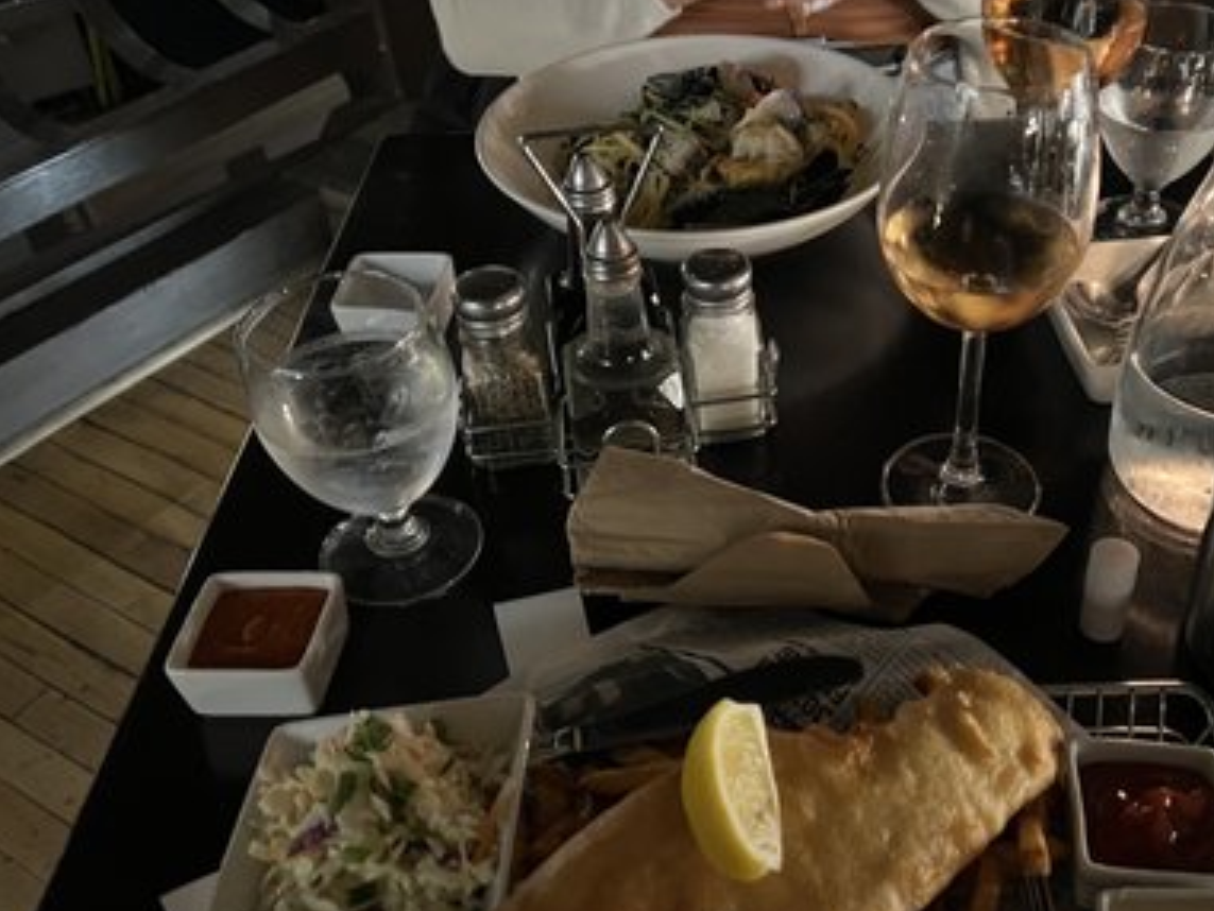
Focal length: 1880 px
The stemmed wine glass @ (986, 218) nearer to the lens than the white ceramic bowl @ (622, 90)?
Yep
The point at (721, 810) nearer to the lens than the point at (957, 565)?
Yep
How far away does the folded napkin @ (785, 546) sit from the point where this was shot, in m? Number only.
0.725
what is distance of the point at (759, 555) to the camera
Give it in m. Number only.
0.727
